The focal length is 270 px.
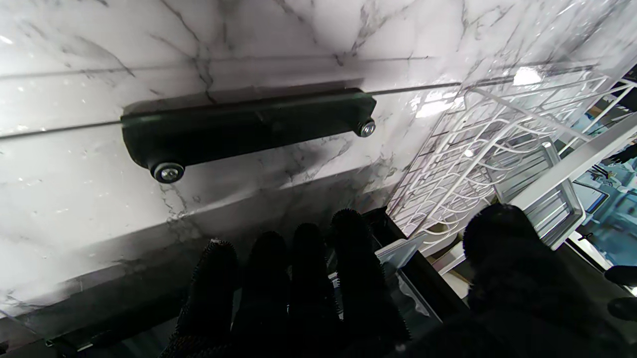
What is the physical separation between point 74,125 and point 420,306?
0.26 metres

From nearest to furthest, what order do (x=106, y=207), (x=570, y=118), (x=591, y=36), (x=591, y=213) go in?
(x=106, y=207) → (x=591, y=36) → (x=570, y=118) → (x=591, y=213)

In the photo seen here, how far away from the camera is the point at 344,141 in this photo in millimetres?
203

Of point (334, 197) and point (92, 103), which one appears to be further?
point (334, 197)

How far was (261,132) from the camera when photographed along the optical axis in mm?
123

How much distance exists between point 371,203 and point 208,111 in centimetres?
23.9

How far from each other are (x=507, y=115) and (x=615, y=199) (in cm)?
289.1

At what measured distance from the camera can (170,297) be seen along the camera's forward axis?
0.598 feet

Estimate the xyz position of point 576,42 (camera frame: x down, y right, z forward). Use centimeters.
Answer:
(-15.8, 29.7, 30.0)

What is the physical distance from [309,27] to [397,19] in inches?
2.21

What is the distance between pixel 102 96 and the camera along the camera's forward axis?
0.10m

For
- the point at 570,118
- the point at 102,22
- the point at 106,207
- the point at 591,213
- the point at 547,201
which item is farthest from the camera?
the point at 591,213

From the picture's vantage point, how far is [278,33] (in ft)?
0.39

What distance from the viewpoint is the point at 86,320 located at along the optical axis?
0.19 m

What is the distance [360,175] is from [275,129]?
0.14m

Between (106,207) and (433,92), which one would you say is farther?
(433,92)

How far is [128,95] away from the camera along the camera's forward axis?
10.6cm

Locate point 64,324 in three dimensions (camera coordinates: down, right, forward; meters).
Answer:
(0.098, -0.171, 0.184)

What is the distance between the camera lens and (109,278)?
0.17m

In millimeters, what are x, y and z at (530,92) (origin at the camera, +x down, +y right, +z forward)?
(-112, 272, 336)

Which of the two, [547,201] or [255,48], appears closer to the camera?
[255,48]

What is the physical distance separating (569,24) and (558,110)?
0.28 metres

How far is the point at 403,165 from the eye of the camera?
288 millimetres
